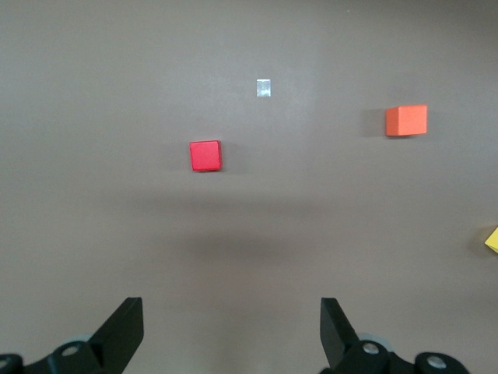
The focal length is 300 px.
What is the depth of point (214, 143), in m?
0.503
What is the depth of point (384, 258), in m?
0.603
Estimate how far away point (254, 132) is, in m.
0.550
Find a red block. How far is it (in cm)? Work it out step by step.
Pixel: (205, 152)
Endpoints: (190, 157), (221, 154)
Size in pixels = √((221 - 190)² + (157 - 154)²) = 31 px
Actual size ≈ 5.2 cm
Distance from the camera = focal length × actual size / size in pixels = 300 × 5.2 / 31 = 50.3 cm
